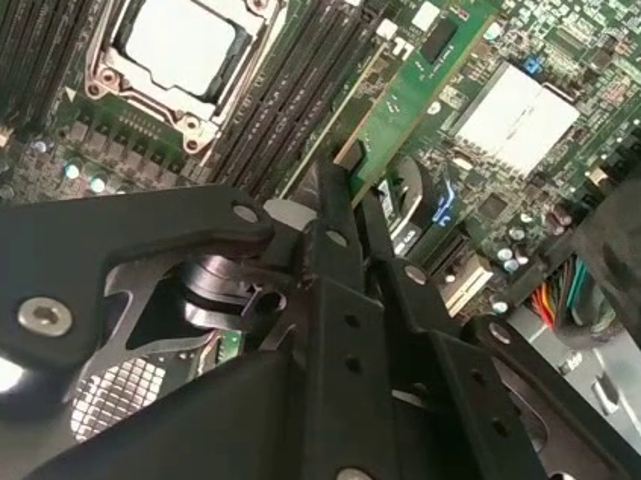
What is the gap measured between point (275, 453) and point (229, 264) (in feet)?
0.145

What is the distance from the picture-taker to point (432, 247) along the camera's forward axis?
13.42 inches

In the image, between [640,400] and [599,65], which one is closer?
[640,400]

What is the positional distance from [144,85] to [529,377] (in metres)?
0.238

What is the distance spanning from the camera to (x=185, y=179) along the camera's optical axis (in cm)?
32.4

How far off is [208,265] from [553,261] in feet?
0.834

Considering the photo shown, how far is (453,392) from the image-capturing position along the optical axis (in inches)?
3.63

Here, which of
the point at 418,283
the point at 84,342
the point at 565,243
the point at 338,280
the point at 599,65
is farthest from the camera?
the point at 565,243

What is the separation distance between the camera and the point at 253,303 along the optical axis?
118 mm

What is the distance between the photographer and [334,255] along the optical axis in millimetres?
119

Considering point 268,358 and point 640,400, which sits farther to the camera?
point 640,400

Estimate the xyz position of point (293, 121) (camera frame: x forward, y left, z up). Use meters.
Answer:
(0.301, 0.014, 0.059)

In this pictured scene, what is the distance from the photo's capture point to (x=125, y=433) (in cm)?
6.8

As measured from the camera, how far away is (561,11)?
27.6cm

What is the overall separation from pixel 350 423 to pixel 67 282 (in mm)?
42

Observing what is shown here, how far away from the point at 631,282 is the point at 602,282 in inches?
0.64

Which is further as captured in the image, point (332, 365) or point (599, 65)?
point (599, 65)

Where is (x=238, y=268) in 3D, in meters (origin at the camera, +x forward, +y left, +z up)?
(0.113, 0.015, -0.005)

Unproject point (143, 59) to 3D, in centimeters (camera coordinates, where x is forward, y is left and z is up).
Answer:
(28.4, 8.5, 8.7)

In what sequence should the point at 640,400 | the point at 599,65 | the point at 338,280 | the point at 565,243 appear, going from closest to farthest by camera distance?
the point at 338,280 < the point at 640,400 < the point at 599,65 < the point at 565,243

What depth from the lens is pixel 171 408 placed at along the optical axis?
0.245 feet

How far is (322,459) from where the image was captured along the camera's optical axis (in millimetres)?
67

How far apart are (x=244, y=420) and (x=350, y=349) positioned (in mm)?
20
